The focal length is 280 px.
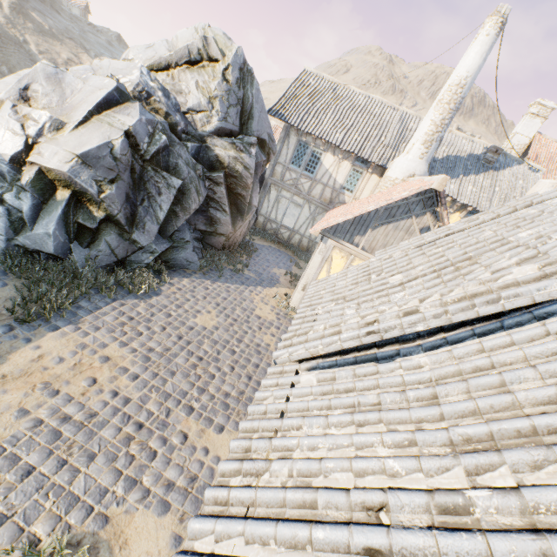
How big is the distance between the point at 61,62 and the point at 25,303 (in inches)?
1996

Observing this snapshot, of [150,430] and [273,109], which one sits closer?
[150,430]

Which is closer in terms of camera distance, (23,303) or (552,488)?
(552,488)

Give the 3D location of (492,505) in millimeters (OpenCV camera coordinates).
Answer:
(976, 1036, 1272)

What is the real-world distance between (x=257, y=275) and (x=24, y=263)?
23.4 ft

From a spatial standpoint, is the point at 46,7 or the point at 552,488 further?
the point at 46,7

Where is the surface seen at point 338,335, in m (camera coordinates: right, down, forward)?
(0.61, 0.58, 2.82)

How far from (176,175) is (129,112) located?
6.55ft

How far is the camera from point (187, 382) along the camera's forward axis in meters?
5.97

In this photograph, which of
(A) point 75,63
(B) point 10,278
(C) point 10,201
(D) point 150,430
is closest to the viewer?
(D) point 150,430

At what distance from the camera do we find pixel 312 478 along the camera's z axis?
173 cm

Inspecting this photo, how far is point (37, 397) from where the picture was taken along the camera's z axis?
461 centimetres

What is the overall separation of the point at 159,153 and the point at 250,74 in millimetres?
4990

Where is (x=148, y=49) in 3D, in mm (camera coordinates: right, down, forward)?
(-4851, -8550, 10383)

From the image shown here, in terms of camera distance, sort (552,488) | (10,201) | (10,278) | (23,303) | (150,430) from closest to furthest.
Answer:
(552,488) < (150,430) < (23,303) < (10,278) < (10,201)

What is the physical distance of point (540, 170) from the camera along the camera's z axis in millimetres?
14180

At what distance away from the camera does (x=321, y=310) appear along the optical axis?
405cm

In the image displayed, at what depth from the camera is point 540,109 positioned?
20688 mm

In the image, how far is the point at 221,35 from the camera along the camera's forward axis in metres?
10.3

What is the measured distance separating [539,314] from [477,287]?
0.53m

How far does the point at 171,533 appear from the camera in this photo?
386 centimetres

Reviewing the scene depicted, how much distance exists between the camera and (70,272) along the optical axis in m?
7.12

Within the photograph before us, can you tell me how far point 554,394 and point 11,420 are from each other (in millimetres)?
6359
